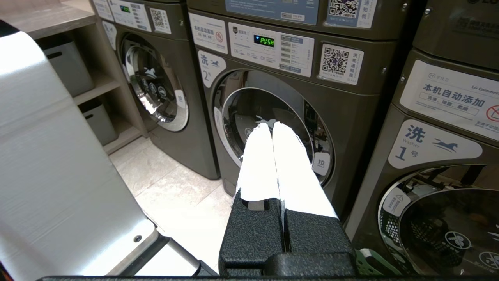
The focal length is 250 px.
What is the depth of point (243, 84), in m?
0.878
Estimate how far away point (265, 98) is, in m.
0.860
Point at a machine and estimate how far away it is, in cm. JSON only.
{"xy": [148, 34], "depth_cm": 107.7}
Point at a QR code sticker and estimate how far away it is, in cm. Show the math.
Pixel: (335, 57)
Endpoints: (322, 58), (346, 63)
Size in the image = sqrt((346 - 322)^2 + (63 - 58)^2) = 25 px
Real size ≈ 6.0 cm
Distance = focal length * real size / size in the image = 250 * 6.0 / 25 = 60.0 cm
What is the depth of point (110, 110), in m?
2.028
